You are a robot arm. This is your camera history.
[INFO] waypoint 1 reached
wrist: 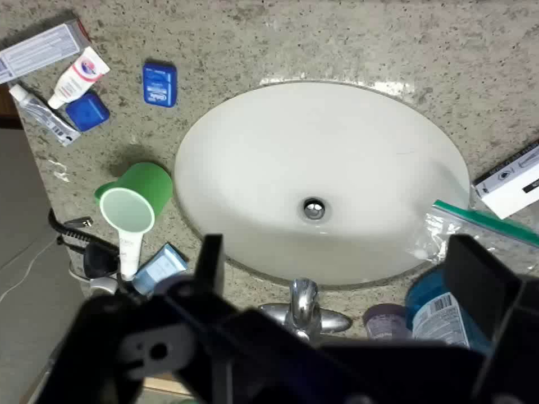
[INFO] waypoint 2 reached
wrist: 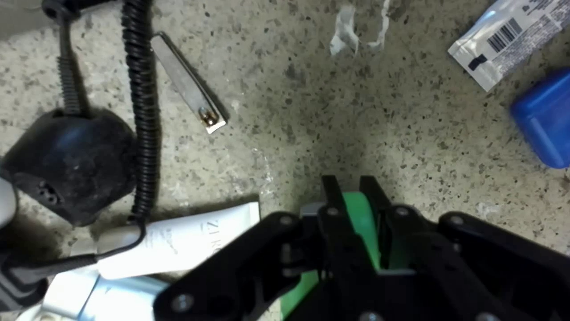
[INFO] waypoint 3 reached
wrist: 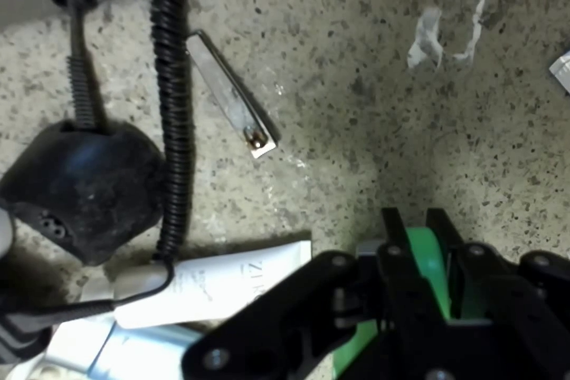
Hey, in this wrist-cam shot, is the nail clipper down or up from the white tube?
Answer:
Up
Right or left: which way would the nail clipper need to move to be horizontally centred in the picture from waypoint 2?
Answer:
Right
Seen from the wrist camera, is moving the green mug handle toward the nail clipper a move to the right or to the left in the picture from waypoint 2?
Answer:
Left
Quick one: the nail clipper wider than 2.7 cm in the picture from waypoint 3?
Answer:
No
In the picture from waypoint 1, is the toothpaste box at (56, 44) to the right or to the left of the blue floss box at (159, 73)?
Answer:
Left
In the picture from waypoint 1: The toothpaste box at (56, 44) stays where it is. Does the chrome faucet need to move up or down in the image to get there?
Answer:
Up
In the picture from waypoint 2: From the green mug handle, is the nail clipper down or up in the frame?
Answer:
Up
